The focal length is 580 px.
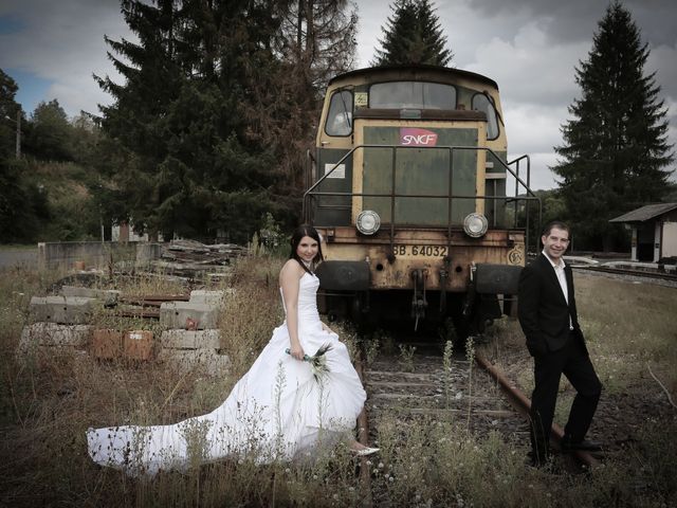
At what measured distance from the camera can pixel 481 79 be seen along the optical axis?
26.2ft

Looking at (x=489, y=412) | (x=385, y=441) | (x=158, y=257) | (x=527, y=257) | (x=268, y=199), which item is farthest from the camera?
(x=268, y=199)

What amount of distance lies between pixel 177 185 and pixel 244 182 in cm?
222

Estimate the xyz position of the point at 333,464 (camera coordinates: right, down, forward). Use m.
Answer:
(-0.03, 1.27, 3.52)

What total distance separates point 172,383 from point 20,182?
29368mm

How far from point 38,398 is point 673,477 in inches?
170

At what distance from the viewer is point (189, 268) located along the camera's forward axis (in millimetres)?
10664

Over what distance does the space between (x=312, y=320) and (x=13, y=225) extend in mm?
29802

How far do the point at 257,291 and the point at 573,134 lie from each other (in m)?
35.8

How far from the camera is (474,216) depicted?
643 cm

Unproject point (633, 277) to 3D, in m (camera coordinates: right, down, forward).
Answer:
(9.30, 0.75, 18.38)

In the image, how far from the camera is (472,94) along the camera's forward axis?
26.0 feet

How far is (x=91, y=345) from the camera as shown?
18.2 feet

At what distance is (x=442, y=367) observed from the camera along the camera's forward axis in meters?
6.50

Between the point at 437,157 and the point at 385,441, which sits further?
the point at 437,157

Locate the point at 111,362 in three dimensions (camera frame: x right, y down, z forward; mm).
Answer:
(-2146, 1026, 5504)

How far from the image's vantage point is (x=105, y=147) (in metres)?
19.0

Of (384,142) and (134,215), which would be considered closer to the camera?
(384,142)

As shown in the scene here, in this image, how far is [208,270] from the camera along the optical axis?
1070 cm

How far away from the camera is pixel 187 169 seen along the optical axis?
18250 millimetres

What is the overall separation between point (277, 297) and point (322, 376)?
5012mm

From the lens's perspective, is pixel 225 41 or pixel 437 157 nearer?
pixel 437 157

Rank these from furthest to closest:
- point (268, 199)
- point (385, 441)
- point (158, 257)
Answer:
point (268, 199)
point (158, 257)
point (385, 441)
